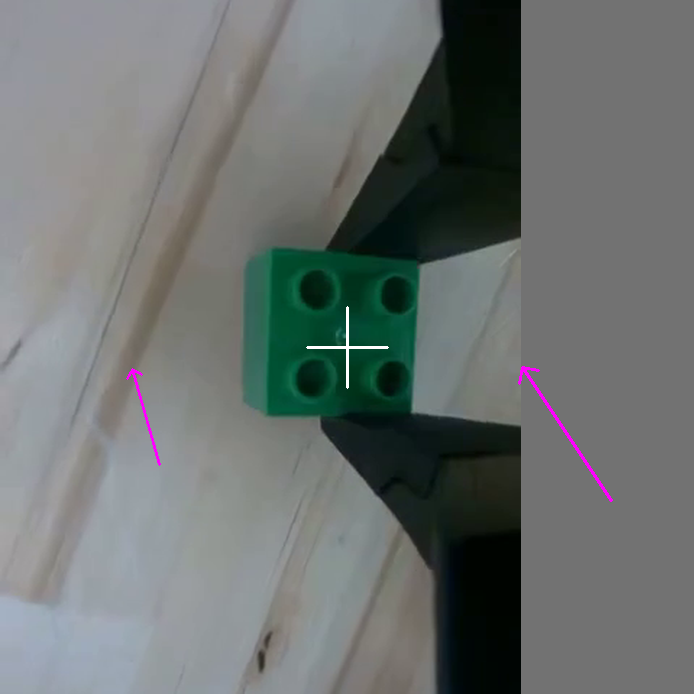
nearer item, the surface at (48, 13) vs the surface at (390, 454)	the surface at (390, 454)
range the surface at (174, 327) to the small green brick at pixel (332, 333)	3.4 cm
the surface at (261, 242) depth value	10.5 cm
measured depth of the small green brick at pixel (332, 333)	8.9 cm
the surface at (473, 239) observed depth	8.6 cm
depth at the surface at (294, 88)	10.5 cm
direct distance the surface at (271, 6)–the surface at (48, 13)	4.4 cm
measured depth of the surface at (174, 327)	10.1 cm
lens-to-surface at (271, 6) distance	10.3 cm
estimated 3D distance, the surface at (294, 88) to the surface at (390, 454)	8.0 cm
